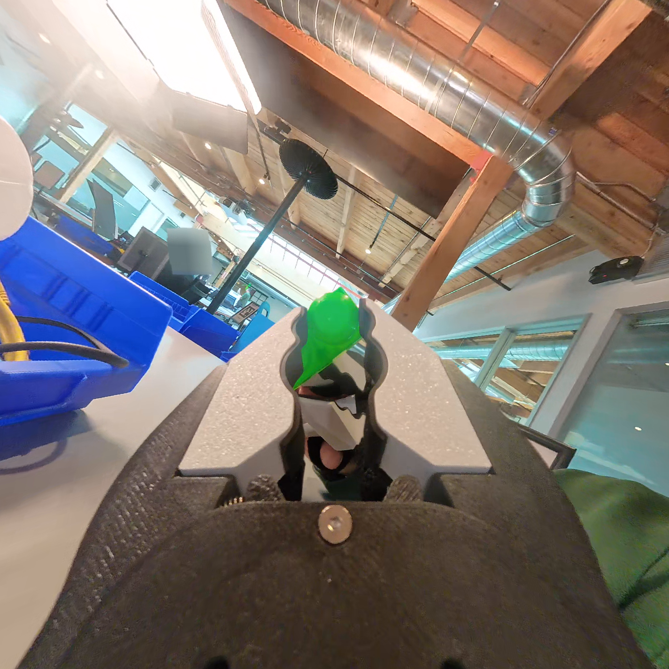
Input: Measured from the camera, is the surface at (525, 447) farther than the surface at (67, 296)?
Output: No
Input: For the surface at (173, 116) and the surface at (371, 208), whose distance to the camera is larger?
Output: surface at (371, 208)
Input: Give me the direct distance from the surface at (371, 208) to the surface at (480, 156). Give it in metres. Round it. Leave out the unit.
Output: 2.6
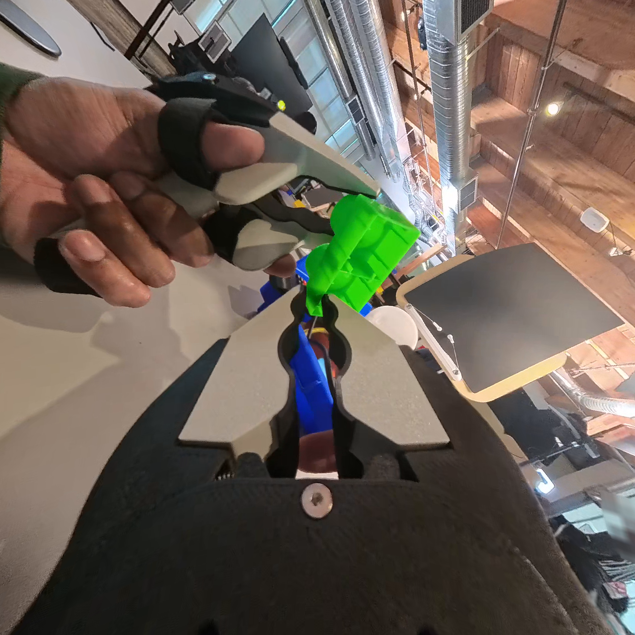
Input: Measured from the camera, is the surface at (104, 452) farther than the surface at (589, 539)?
Output: No
Input: For the surface at (133, 51) and the surface at (622, 50), whose distance to the camera is larger?
Output: surface at (133, 51)
Input: Give me the direct distance from the surface at (499, 243) to the surface at (622, 50). Give it in metres. Round it. Leave out the unit.
Output: 3.1
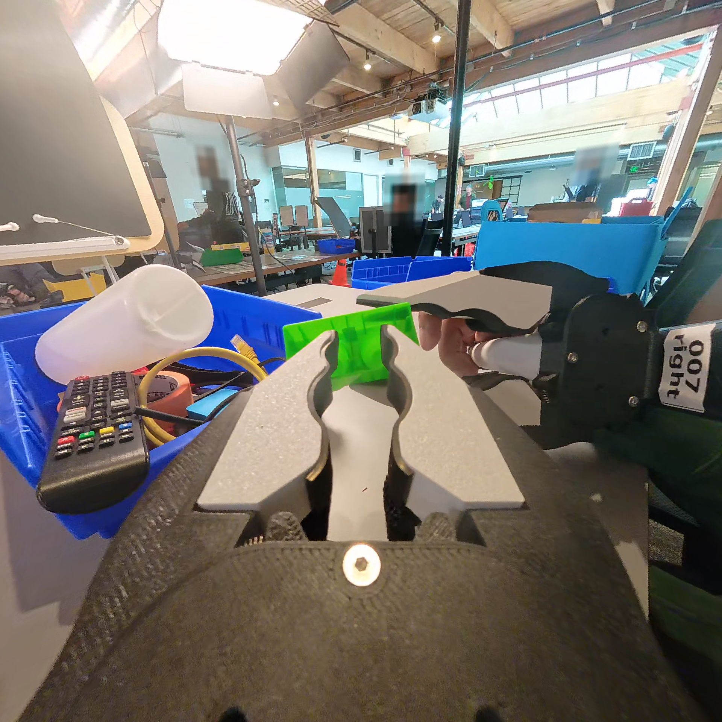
Input: Measured from the camera, is the surface at (654, 584) farther than the surface at (363, 575)?
Output: Yes
Input: For the surface at (452, 388) and the surface at (308, 669), whose distance to the camera is larger?
Output: surface at (452, 388)
Input: Give me the direct distance from the surface at (598, 216) to the surface at (388, 52). Give it in metres. Round it. Leave out the unit.
Output: 5.3
